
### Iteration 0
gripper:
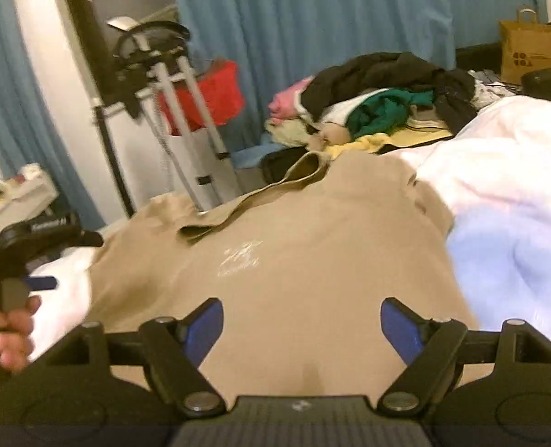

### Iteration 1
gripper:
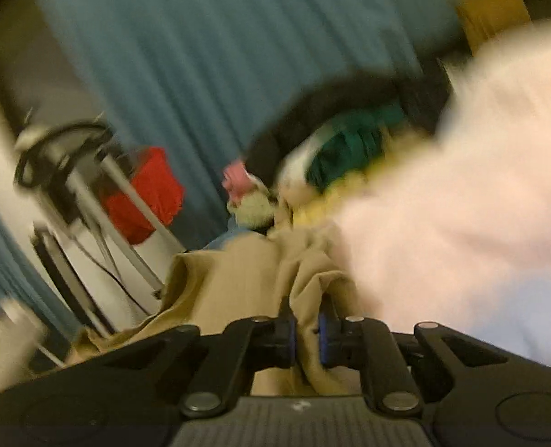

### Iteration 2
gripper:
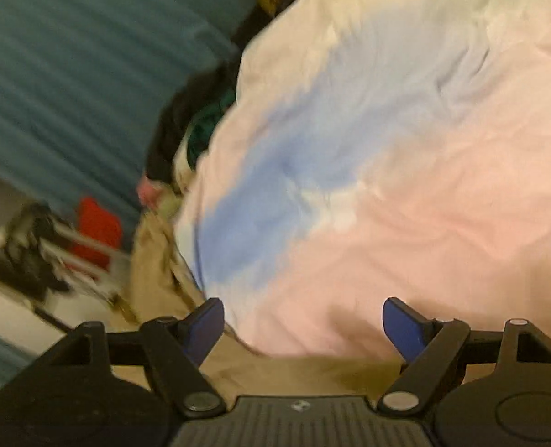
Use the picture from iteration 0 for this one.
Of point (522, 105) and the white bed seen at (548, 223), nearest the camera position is the white bed seen at (548, 223).
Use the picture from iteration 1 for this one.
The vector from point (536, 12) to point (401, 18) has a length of 543 mm.
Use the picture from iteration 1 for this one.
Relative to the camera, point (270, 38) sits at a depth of 1129 mm.
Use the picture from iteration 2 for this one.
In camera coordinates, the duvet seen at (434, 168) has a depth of 226 mm.
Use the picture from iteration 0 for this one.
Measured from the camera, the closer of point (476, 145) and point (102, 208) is point (476, 145).
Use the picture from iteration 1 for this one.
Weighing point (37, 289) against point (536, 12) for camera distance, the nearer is point (536, 12).
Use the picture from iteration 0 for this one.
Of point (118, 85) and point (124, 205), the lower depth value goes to point (124, 205).
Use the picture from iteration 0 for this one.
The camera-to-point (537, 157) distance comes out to 372 mm.
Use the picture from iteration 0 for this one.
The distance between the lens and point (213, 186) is 1085 mm.
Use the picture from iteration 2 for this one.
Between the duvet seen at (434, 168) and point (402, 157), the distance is 33 mm.
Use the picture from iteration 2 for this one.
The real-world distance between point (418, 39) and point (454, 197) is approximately 194 mm.
